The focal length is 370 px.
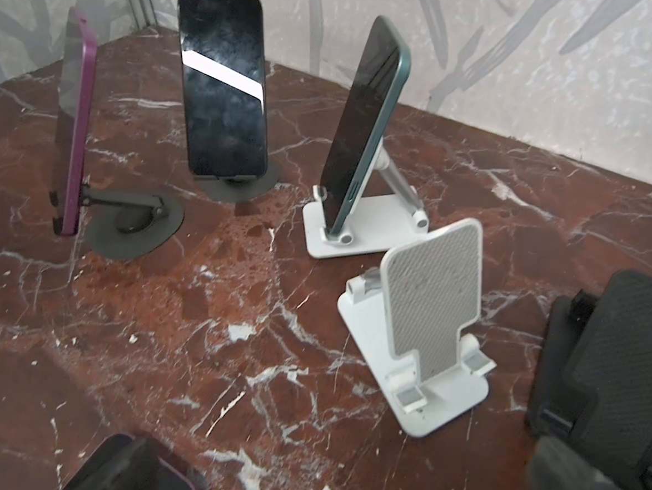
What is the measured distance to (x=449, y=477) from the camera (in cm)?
22.2

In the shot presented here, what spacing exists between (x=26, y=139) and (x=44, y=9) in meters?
0.311

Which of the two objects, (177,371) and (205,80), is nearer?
(177,371)

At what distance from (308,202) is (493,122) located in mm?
289

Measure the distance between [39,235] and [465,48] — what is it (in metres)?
0.502

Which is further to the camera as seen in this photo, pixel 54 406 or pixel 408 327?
pixel 54 406

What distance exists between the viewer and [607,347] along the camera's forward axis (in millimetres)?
192

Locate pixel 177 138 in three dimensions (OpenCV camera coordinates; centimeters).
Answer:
(-17.8, -11.9, 45.8)

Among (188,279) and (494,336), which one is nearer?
(494,336)

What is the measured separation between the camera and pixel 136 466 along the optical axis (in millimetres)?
87

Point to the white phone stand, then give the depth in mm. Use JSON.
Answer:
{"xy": [342, 244], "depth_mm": 321}

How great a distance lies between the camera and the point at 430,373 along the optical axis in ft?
0.765

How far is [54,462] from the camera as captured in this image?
9.16 inches

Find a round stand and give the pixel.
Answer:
(239, 190)

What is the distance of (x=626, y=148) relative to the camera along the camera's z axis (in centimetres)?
42.1

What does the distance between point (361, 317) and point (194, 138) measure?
21.0 centimetres

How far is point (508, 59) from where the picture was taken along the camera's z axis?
0.442 meters

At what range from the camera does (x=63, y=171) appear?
28.9 centimetres

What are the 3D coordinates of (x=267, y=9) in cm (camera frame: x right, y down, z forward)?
(-9.3, -34.8, 59.7)
